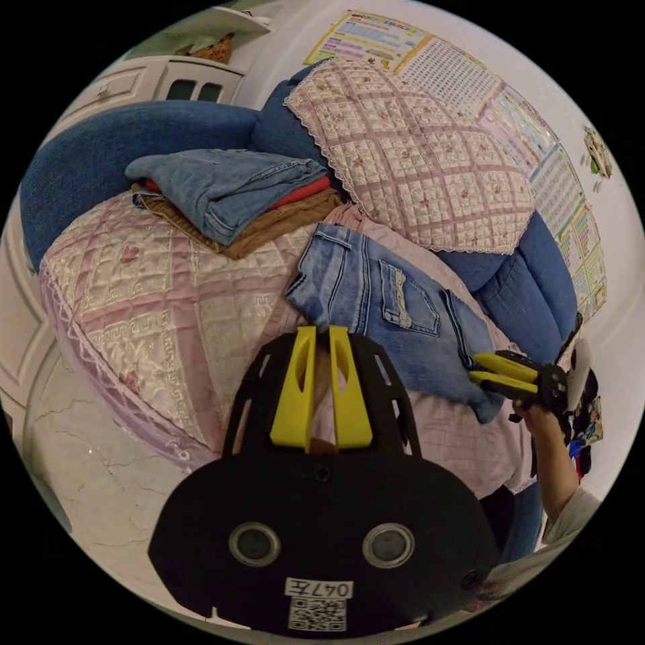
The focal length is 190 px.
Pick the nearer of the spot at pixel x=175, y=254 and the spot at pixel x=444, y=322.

Of the spot at pixel x=175, y=254 and the spot at pixel x=444, y=322, nearest the camera position is the spot at pixel x=175, y=254.

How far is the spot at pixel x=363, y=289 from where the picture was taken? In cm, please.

In this image, the depth of the spot at pixel x=363, y=289 is roughly 33.1cm.

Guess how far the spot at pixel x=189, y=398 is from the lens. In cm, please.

The depth of the spot at pixel x=189, y=398 is 15.4cm.

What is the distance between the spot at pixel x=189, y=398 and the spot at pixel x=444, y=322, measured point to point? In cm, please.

The distance from the spot at pixel x=189, y=398 to the spot at pixel x=444, y=322 is 51.7cm.

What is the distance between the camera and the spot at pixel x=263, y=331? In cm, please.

Relative to the camera, the spot at pixel x=263, y=331 sits at a depth of 22.4cm.

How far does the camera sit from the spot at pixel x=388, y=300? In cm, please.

The depth of the spot at pixel x=388, y=300 is 34.8cm.

